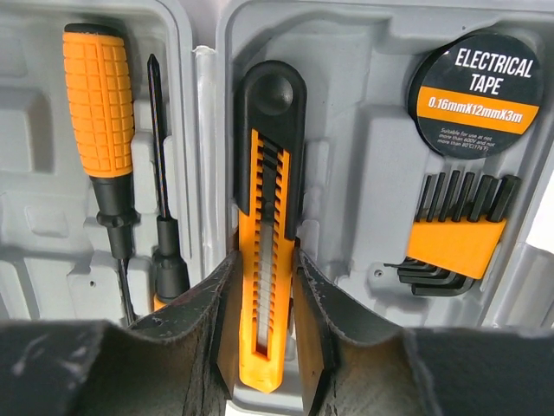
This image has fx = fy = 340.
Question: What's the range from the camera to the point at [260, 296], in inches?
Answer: Around 6.2 in.

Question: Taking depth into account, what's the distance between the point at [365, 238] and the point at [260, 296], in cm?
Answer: Around 5.5 cm.

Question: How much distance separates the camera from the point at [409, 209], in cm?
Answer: Around 13.5 cm.

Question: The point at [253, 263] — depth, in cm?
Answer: Around 14.7 cm.

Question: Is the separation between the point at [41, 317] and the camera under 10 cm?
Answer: No.

